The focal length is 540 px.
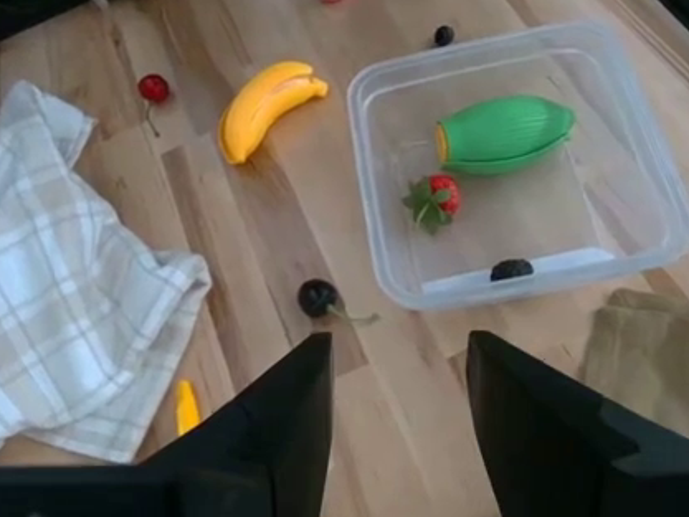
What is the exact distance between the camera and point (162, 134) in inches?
17.56

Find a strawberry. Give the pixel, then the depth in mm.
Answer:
(435, 199), 340 mm

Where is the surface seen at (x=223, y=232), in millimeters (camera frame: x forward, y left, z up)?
(399, 89, 20)

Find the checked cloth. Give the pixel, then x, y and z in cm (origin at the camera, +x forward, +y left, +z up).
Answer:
(15,309), at (34.2, 20.9, -3.3)

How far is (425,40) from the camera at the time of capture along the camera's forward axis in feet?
1.424

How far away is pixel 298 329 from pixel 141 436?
121 mm

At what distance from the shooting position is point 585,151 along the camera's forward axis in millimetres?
368

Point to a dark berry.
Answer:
(511, 270)

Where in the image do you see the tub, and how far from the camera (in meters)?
(544, 215), 0.356 meters

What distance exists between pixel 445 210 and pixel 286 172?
0.130m

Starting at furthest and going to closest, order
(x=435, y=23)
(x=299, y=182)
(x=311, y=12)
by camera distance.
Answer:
(x=311, y=12), (x=435, y=23), (x=299, y=182)

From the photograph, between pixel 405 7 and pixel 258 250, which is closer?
pixel 258 250

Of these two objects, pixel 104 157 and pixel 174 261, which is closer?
pixel 174 261

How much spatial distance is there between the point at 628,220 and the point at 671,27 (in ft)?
0.552

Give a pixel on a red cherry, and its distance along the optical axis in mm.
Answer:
(156, 88), 446 mm

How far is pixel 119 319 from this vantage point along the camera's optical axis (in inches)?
14.20

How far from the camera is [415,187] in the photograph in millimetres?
354

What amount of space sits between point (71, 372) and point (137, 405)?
0.155 feet

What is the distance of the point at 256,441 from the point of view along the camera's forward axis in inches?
2.46

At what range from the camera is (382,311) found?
0.352m

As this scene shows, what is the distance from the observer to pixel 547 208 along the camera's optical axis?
1.174 feet

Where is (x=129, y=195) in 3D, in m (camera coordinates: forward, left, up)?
(0.428, 0.170, 0.050)
